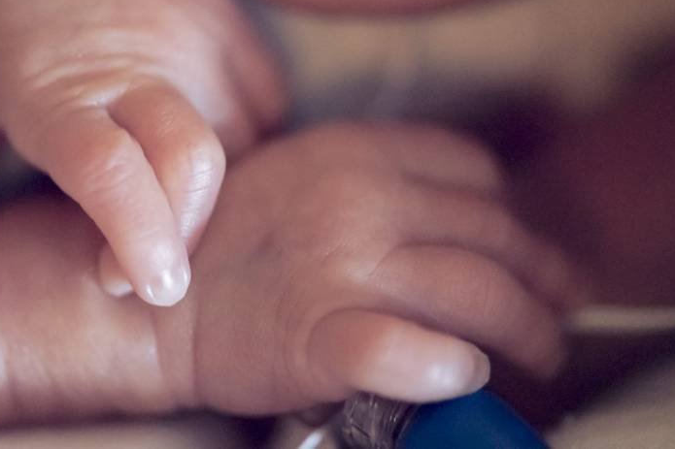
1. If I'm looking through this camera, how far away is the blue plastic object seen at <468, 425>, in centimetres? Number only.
15.5
